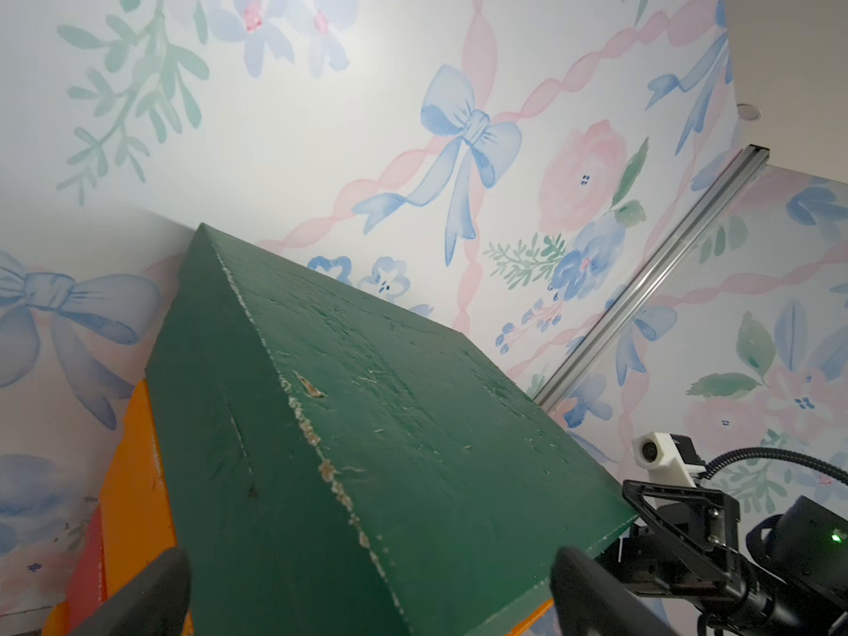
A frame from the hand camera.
**If you cut the picture in two and binned the half with the part of the orange box located at <129, 499>, which half, right or left, did you bin?**
left

**If the orange box located at <129, 499> were knocked straight sideways toward the closer of the photo's left and right edges, which edge would it head for, left or right?**
left

